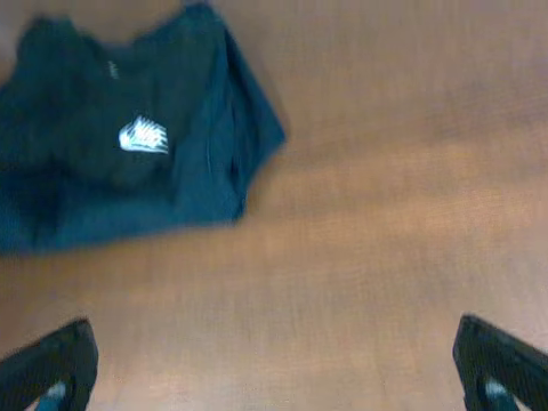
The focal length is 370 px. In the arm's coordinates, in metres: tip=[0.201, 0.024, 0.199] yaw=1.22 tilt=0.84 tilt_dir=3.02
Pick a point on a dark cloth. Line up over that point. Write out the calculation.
Dark cloth: at (78, 192)
Where the gripper would land: (340, 342)
Offset right in the picture ≈ -0.224 m
Offset up in the picture ≈ 0.124 m
Picture right, in the arm's axes = (cos(yaw), sin(yaw)) = (cos(1.22), sin(1.22)) = (0.344, 0.939)
Picture up, in the arm's axes = (-sin(yaw), cos(yaw)) = (-0.939, 0.344)
Move = offset right × picture right + offset up × picture up = -0.224 × (0.344, 0.939) + 0.124 × (-0.939, 0.344) = (-0.193, -0.168) m
Goal = tip + move = (0.201, 0.024) + (-0.193, -0.168) = (0.008, -0.144) m
Distance to move = √((-0.193)² + (-0.168)²) = 0.256 m
Lined up to begin with (within 0.02 m)? 0.256 ≥ 0.02, so no
